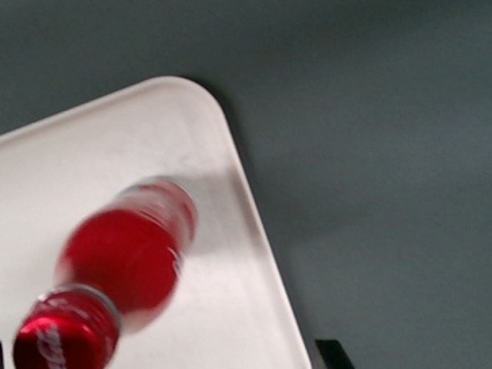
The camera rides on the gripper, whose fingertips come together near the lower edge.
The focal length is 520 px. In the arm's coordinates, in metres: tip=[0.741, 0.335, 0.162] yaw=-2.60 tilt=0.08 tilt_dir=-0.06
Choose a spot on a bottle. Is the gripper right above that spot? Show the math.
Bottle: pixel (126, 261)
Going straight down, the gripper lands at: (172, 288)
Gap right in the image ≈ -0.016 m
Gap up in the image ≈ 0.016 m
Image right, in the arm's axes = (cos(yaw), sin(yaw)) = (cos(-2.60), sin(-2.60)) = (-0.857, -0.516)
Image up, in the arm's axes = (-sin(yaw), cos(yaw)) = (0.516, -0.857)
Move = gap right × image right + gap up × image up = -0.016 × (-0.857, -0.516) + 0.016 × (0.516, -0.857) = (0.022, -0.005) m
Goal = tip + move = (0.741, 0.335) + (0.022, -0.005) = (0.763, 0.330) m
Distance to move = √(0.022² + (-0.005)²) = 0.023 m
Lined up (within 0.02 m)? 0.023 ≥ 0.02, so no
